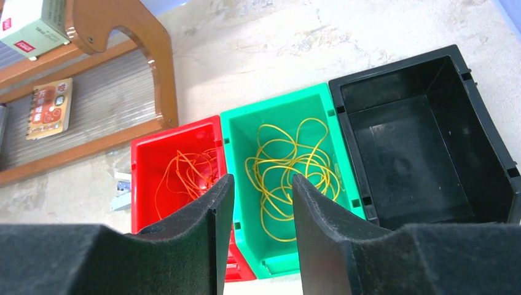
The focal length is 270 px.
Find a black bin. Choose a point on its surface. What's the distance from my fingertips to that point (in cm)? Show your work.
Where the fingertips would meet: pixel (262, 179), depth ≈ 15.0 cm
Black bin: pixel (437, 172), depth ≈ 28.9 cm
Ahead = object depth − fingertip depth = 28.9 − 15.0 = 13.9 cm
Right of the fingertips ≈ 18.9 cm
Down from the fingertips ≈ 0.7 cm
Distance = √(ahead² + right² + down²) = √(13.9² + 18.9² + 0.7²) = 23.5 cm
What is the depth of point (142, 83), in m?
0.447
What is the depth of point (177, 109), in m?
0.414
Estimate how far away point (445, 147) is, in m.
0.293
